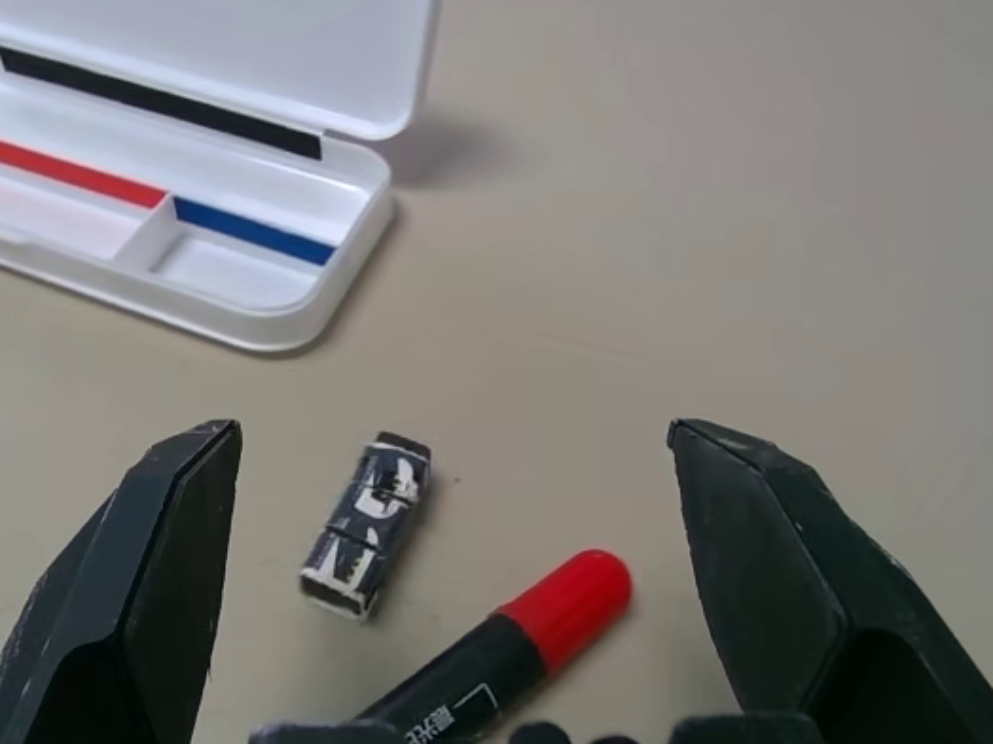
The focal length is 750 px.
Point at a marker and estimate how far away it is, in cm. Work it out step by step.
Position in the image: (465, 690)
Endpoints: (480, 627), (529, 692)
Size in the image = sqrt((529 - 480)^2 + (692 - 627)^2) = 81 px
Physical size ≈ 1.7 cm
Distance = focal length * physical size / size in the image = 750 * 1.7 / 81 = 15.7 cm
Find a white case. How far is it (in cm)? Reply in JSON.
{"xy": [224, 235], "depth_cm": 24.6}
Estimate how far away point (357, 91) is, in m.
0.26
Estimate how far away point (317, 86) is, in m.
0.26
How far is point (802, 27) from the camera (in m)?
0.36
